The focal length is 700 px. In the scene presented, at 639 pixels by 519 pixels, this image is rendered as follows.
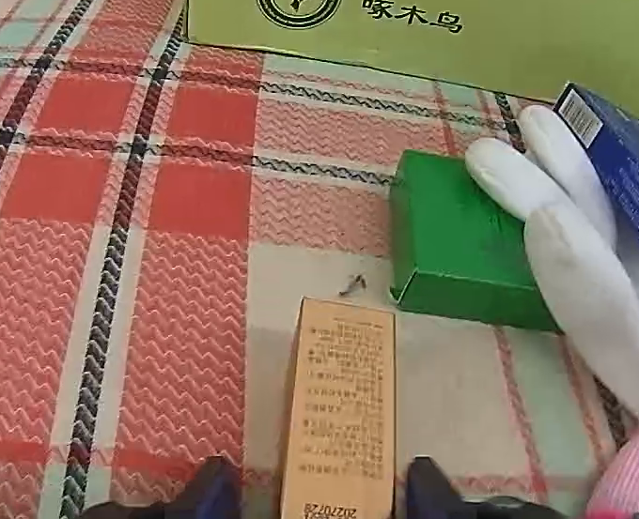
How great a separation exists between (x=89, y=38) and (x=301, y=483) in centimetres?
23.5

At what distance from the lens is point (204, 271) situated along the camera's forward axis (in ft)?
0.691

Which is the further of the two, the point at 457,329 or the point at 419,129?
the point at 419,129

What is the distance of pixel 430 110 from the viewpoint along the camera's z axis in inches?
11.73

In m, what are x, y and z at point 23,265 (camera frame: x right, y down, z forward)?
(-0.089, 0.001, 0.198)

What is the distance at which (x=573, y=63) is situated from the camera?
310 mm

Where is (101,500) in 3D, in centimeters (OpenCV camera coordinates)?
(-5.2, 5.7, 15.3)

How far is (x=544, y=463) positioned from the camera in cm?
18.4

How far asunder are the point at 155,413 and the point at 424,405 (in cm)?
7.4

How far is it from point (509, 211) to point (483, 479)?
90 millimetres

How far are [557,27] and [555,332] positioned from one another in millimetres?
154

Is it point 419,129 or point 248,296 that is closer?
point 248,296

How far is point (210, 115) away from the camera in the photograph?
0.264 m

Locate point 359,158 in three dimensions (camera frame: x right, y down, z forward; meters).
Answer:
(0.015, -0.039, 0.264)

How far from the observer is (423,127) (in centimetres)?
28.7

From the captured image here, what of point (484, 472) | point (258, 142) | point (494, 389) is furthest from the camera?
point (258, 142)

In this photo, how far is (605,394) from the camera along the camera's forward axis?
20.6 cm

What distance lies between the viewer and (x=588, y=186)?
241 millimetres

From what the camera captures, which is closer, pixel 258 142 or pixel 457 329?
pixel 457 329

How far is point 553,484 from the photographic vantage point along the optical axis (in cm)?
17.8

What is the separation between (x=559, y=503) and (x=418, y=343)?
0.064m

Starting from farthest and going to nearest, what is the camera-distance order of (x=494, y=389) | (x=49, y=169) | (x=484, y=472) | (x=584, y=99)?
(x=584, y=99) → (x=49, y=169) → (x=494, y=389) → (x=484, y=472)

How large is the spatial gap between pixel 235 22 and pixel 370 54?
0.062 metres
